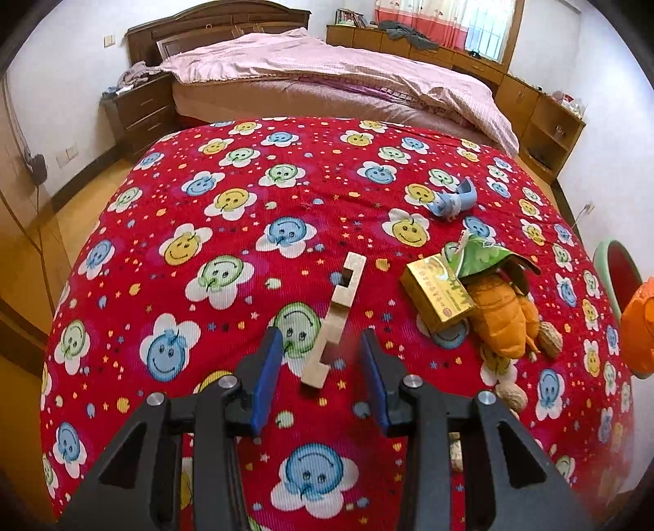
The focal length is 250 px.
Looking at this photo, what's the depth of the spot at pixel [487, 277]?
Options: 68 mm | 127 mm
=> 127 mm
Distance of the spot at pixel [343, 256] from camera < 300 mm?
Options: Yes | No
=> Yes
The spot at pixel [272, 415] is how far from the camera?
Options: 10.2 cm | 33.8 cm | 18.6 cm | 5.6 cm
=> 10.2 cm
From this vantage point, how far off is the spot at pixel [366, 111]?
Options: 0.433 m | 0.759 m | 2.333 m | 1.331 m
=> 0.759 m
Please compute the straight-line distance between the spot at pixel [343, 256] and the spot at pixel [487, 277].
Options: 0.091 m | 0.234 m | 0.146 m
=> 0.091 m
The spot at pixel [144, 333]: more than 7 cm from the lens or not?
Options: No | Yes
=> Yes
